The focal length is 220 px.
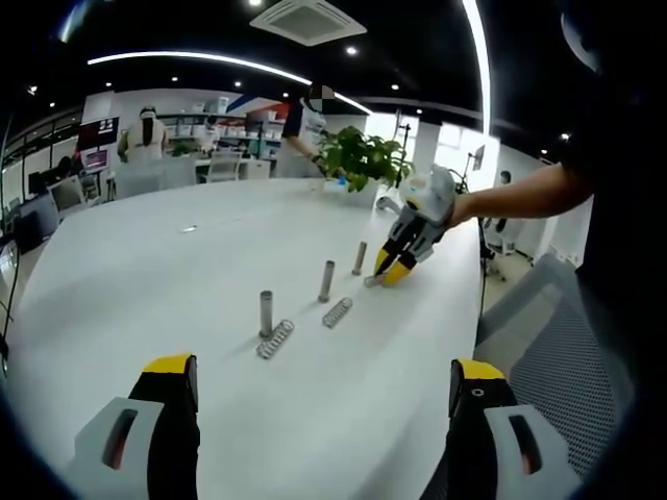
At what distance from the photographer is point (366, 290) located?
335 millimetres

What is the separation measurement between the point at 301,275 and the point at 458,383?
28.8cm

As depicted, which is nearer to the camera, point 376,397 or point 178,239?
point 376,397

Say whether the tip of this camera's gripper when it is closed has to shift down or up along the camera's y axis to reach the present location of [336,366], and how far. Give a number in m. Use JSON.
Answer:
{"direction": "down", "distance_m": 0.050}

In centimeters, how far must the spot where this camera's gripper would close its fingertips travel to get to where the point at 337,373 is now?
9.3

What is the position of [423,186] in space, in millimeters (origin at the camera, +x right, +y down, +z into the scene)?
(128, -97, 273)

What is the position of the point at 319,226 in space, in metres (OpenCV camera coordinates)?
(-0.029, -0.081, 0.574)

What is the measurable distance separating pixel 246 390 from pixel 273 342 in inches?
2.42

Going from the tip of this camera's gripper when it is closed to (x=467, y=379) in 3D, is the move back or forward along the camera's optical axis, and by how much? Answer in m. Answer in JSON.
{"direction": "back", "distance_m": 0.040}

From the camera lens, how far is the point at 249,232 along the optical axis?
0.465 meters

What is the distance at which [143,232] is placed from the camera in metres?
0.382

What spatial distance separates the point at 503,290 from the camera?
2.307 m

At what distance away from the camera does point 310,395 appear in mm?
166

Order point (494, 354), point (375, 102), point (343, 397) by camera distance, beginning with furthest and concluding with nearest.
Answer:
1. point (375, 102)
2. point (494, 354)
3. point (343, 397)

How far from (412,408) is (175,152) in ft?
11.940

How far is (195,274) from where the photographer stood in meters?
0.291

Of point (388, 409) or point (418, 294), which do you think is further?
point (418, 294)

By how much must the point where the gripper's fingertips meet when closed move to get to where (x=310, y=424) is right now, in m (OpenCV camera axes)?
(-0.020, 0.076, 0.024)

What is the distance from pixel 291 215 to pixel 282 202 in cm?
14.8

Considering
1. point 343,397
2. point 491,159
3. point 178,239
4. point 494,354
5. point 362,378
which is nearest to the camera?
point 343,397

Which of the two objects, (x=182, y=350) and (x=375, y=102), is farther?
(x=375, y=102)

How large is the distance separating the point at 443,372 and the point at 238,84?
545.2 cm

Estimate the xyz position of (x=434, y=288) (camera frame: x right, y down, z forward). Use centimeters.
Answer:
(19.0, 5.6, 37.1)

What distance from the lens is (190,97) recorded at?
2.819m

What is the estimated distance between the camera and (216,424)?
119 mm

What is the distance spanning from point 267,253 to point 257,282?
98mm

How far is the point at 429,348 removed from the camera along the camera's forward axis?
0.766ft
